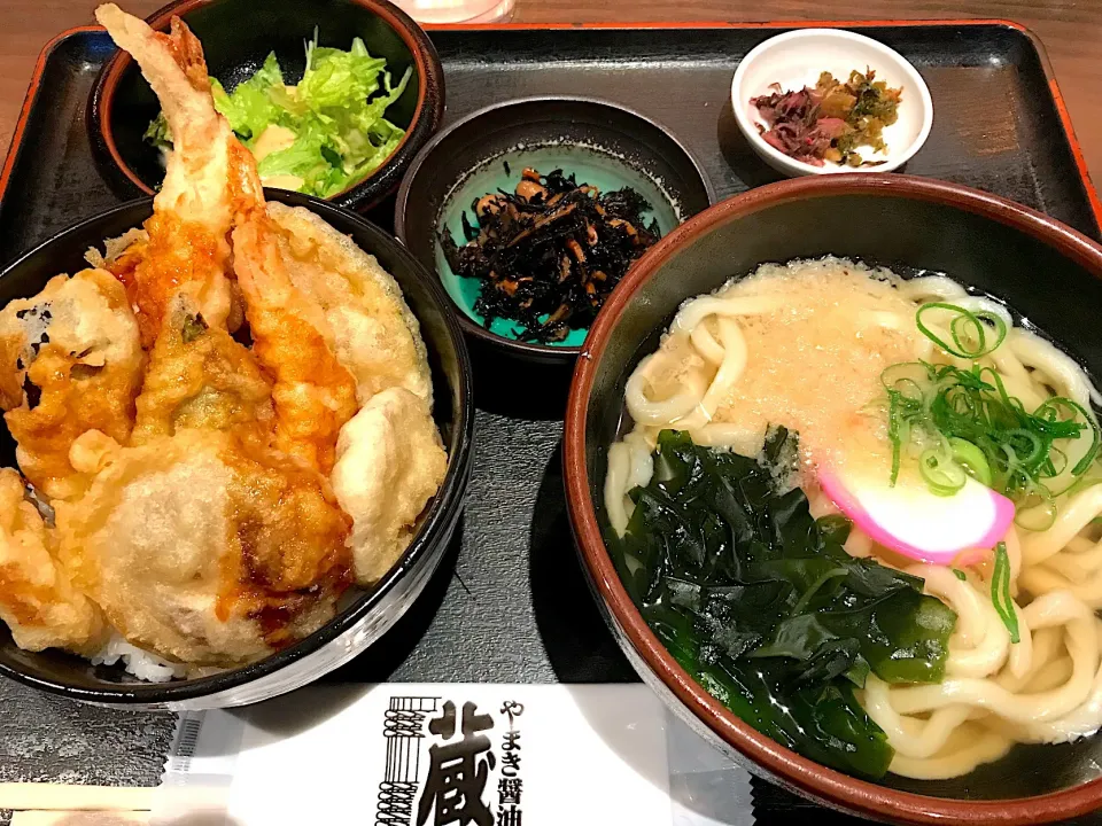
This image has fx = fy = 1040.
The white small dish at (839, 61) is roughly 8.3cm across.
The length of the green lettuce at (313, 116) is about 10.1cm.
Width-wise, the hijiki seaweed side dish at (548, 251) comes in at 7.7cm.
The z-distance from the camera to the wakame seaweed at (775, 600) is 28.7cm.
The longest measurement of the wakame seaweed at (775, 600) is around 10.1cm.
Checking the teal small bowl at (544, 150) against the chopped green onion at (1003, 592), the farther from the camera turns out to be the teal small bowl.
